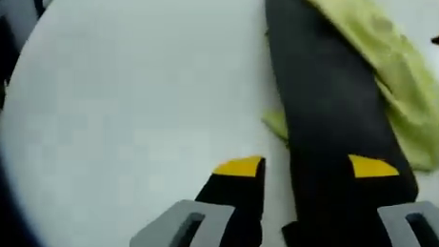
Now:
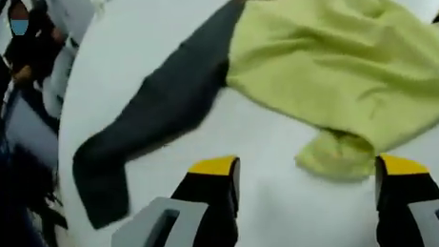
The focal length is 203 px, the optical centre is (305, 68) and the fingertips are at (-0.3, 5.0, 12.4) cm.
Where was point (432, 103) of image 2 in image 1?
[417, 150]
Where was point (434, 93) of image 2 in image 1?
[421, 142]
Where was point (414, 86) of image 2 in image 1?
[406, 124]
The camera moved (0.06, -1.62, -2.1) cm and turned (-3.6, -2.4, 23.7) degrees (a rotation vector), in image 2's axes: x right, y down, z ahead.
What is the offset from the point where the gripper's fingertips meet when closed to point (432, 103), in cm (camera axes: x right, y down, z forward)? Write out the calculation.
Match in image 1: (417, 150)
Lens distortion: too large to triangulate
Depth ≈ 18.4 cm
Right of the camera ≈ 13.6 cm
Down from the camera ≈ 3.7 cm
From the fingertips = (right, down, depth) − fingertips = (13.6, 3.7, 18.4) − (-0.3, 5.0, 12.4) = (13.9, -1.3, 6.0) cm
Would the fingertips close on that exact spot? no
